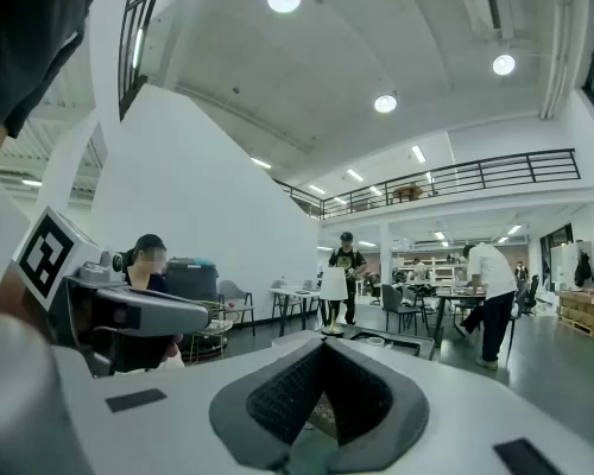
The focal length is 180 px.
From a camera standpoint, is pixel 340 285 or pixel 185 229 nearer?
pixel 340 285

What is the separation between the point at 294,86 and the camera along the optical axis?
4210 mm

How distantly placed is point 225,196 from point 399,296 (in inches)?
116.79

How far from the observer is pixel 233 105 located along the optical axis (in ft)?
16.364

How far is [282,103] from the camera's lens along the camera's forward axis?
484.0cm

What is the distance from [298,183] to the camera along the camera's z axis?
295.70 inches

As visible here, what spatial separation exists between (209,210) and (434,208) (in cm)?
456.7

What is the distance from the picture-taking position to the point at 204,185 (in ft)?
8.256

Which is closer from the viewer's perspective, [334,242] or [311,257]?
[311,257]

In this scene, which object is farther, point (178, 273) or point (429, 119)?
point (429, 119)

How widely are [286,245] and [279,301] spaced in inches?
42.12

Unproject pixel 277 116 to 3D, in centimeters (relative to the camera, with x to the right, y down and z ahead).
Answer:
(-72.4, -390.3, 536.4)

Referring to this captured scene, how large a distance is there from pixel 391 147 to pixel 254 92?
14.321ft

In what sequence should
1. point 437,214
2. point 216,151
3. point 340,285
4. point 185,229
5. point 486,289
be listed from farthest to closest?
point 437,214 > point 216,151 > point 185,229 > point 486,289 > point 340,285

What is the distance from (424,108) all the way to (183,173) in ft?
19.118

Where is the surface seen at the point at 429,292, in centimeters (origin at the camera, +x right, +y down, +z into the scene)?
(314.7, 130.8, 348.4)

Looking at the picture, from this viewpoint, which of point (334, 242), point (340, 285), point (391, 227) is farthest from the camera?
point (334, 242)

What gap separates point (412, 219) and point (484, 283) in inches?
120.05

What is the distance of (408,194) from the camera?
4515 millimetres

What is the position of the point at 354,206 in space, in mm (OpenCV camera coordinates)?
(2086, -1179, 6341)

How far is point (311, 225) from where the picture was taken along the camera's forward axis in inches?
160.32

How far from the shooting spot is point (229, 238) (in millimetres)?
2716

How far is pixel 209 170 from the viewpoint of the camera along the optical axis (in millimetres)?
2580
